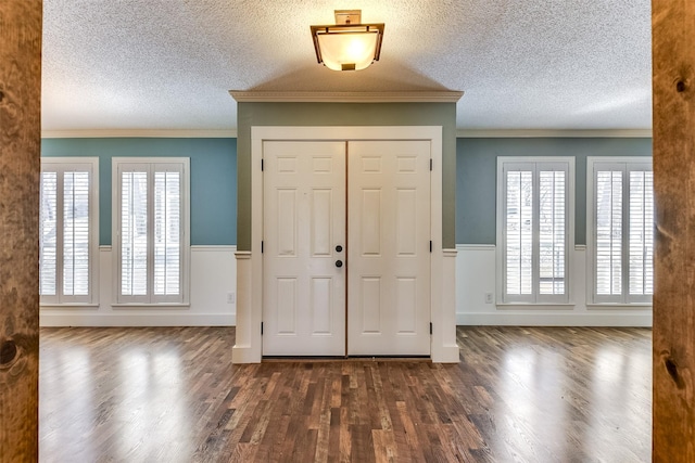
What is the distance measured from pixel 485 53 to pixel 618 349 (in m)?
3.31

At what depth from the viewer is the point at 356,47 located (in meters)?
2.22

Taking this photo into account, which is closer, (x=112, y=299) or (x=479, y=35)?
(x=479, y=35)

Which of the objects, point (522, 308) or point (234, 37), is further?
point (522, 308)

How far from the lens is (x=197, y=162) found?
16.1 feet

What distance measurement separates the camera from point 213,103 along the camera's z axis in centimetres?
383

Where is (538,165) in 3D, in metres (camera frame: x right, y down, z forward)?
(2.49, -0.86, 4.84)

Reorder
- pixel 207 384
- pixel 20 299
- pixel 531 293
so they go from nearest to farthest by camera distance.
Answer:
pixel 20 299 < pixel 207 384 < pixel 531 293

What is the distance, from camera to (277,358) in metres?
3.54

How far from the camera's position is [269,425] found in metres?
2.35

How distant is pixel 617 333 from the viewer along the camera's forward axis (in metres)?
4.48

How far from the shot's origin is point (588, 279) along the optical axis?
189 inches

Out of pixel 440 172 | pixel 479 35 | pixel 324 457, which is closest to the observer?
pixel 324 457

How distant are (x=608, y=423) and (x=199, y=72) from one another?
391 cm

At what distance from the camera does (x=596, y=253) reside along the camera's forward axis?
480cm

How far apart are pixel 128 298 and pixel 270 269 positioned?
2.49 m

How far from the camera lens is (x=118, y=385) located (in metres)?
2.97

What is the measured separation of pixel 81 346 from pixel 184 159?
2.45 metres

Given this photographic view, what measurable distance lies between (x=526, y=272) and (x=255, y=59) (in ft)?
13.3

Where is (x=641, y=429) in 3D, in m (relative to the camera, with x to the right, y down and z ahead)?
(1.82, 1.23, 2.30)

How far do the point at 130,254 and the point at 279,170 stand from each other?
2620 mm

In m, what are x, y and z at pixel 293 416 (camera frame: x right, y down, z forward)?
(-0.36, 1.23, 2.46)

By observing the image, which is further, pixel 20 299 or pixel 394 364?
pixel 394 364
